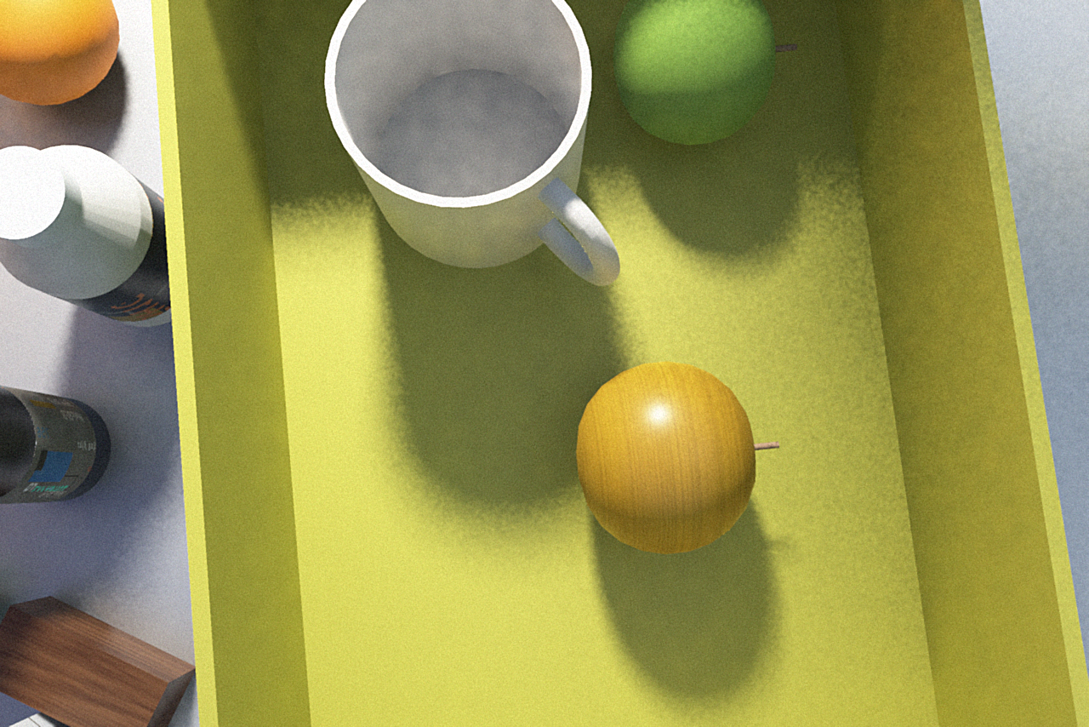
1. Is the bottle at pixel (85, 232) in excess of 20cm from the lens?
yes
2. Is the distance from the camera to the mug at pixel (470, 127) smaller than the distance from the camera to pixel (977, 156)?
no
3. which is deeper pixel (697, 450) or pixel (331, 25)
Pixel (331, 25) is deeper.
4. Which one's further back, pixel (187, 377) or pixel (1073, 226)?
Pixel (1073, 226), it's more distant.
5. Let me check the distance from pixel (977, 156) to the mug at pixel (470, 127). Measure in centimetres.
That's roughly 20.4cm.
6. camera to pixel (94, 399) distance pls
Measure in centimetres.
Pixel (94, 399) sits about 43.7cm away.
